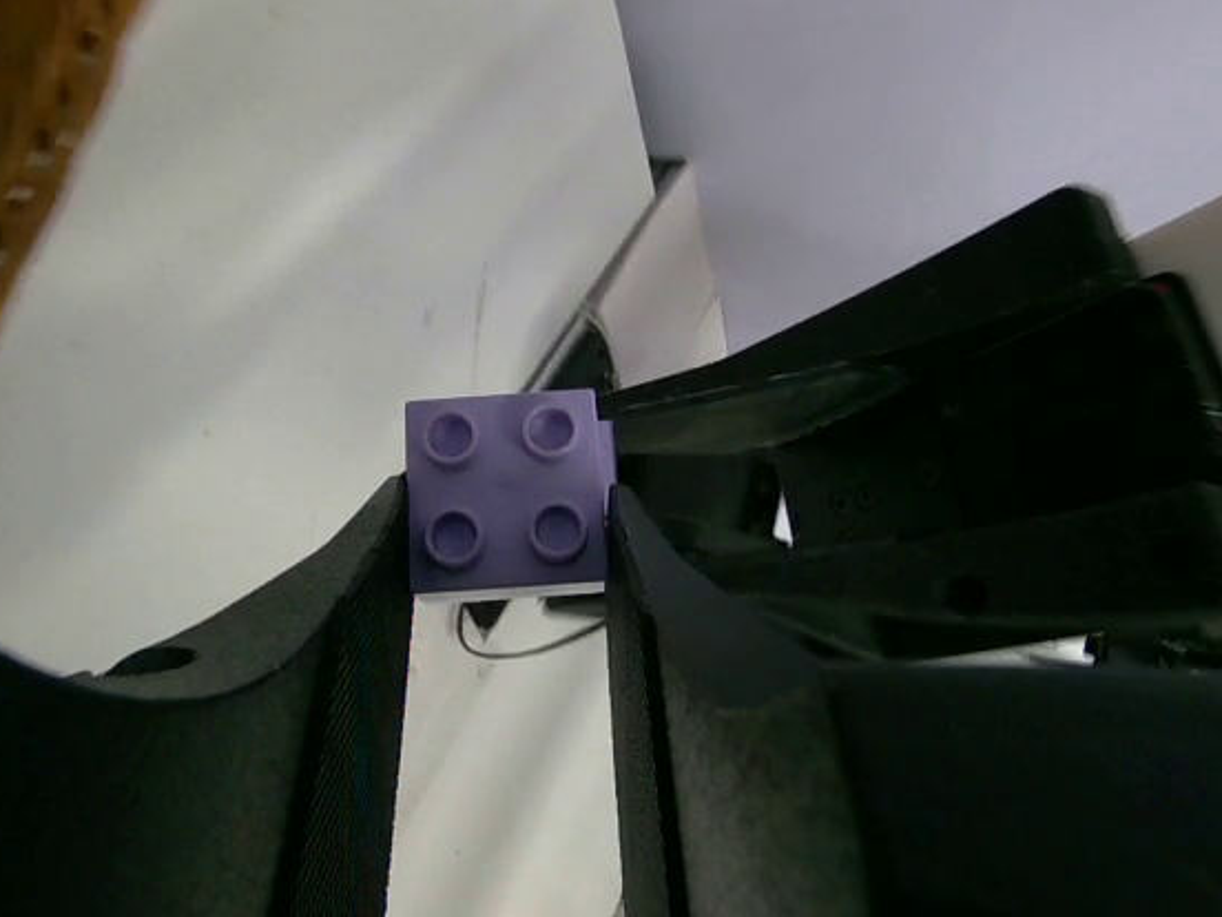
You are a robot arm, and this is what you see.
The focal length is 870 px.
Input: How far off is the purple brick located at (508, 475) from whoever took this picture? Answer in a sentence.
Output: The z-distance from the camera to the purple brick located at (508, 475) is 5 inches.
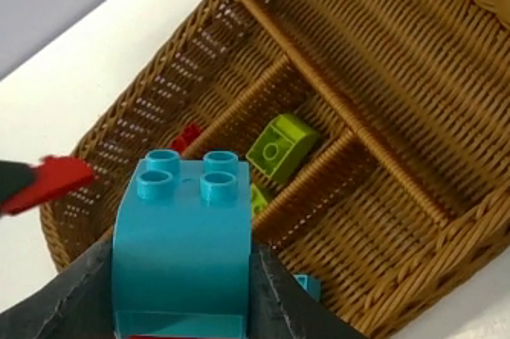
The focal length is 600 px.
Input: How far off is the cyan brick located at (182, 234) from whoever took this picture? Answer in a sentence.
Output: The z-distance from the camera to the cyan brick located at (182, 234) is 6 inches.
